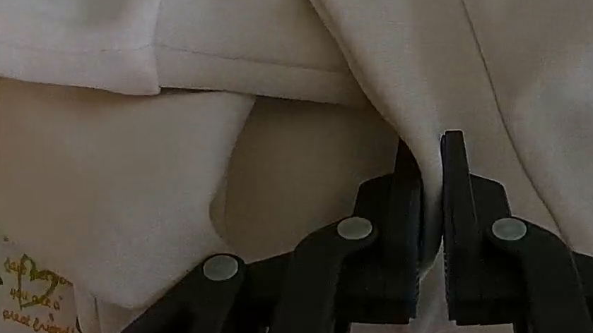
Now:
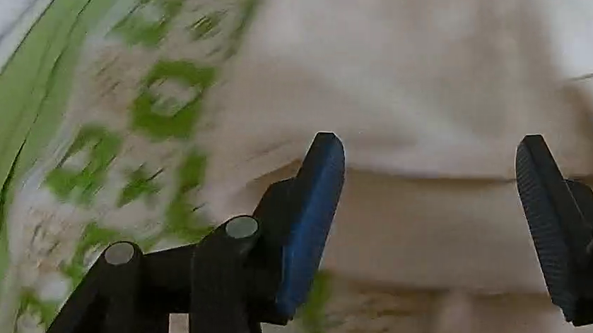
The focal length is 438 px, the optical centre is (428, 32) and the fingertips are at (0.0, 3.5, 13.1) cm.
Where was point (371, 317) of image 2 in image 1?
[29, 279]
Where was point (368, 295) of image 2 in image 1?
[17, 248]
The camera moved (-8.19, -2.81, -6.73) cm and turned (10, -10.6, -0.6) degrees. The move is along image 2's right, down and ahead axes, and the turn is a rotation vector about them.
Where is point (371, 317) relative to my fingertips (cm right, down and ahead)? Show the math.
Same point in image 1: (29, 279)
Lens distortion: too large to triangulate
Depth ≈ 14.3 cm
Right of the camera ≈ -2.2 cm
Down from the camera ≈ 11.1 cm
Offset = (right, down, depth) - fingertips = (-2.2, 11.1, 14.3) - (0.0, 3.5, 13.1) = (-2.2, 7.6, 1.2) cm
Would closing now pinch that exact spot? no
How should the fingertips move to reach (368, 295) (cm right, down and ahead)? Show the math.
Same point in image 1: (17, 248)
Lens distortion: too large to triangulate
Depth ≈ 14.9 cm
Right of the camera ≈ -2.4 cm
Down from the camera ≈ 10.4 cm
Offset = (right, down, depth) - fingertips = (-2.4, 10.4, 14.9) - (0.0, 3.5, 13.1) = (-2.4, 6.9, 1.8) cm
Would closing now pinch that exact spot? no
